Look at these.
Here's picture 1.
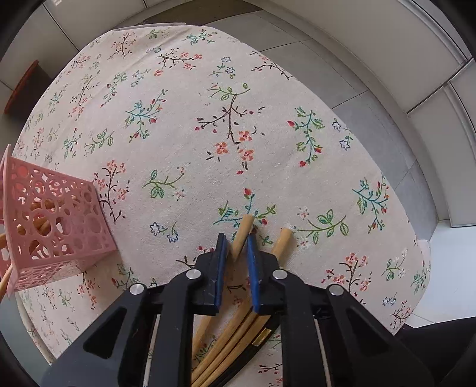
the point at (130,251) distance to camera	124 mm
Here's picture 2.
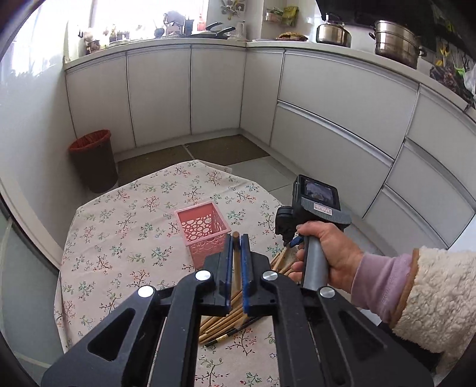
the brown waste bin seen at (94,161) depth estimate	719 mm
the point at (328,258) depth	188 mm
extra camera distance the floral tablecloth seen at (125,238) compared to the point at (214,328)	120 mm
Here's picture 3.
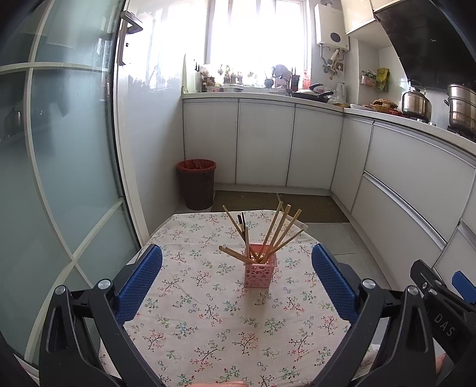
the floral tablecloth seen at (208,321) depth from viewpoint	344 mm
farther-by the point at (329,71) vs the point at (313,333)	1100 mm
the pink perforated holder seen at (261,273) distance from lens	410 mm
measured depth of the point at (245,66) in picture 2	1086 mm
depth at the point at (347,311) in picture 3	61 mm
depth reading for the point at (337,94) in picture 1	435 mm
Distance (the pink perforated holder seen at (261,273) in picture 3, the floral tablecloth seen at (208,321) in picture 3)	174 mm
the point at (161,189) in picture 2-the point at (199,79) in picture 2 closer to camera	the point at (161,189) in picture 2
